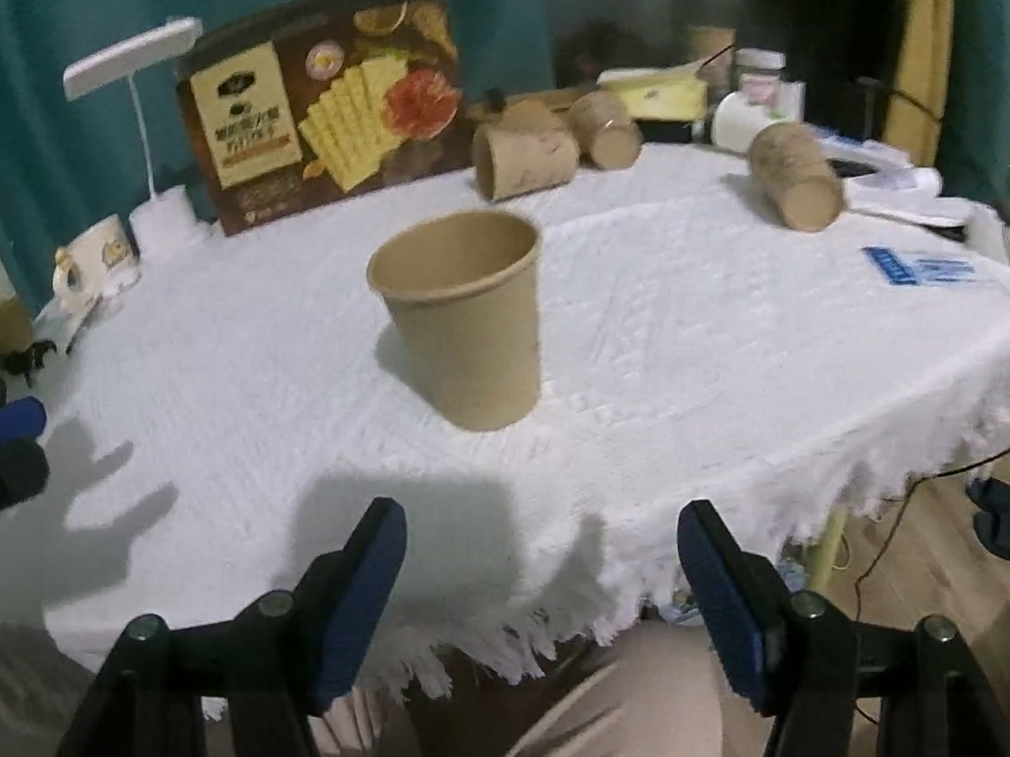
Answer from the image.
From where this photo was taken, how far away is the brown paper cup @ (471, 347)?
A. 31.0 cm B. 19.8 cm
B
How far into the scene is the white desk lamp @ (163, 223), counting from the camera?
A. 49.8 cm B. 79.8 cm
A
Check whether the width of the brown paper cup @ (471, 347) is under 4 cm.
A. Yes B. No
B
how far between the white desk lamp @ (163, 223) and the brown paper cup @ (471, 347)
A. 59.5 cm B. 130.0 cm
A
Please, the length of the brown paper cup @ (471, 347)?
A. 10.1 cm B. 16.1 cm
A
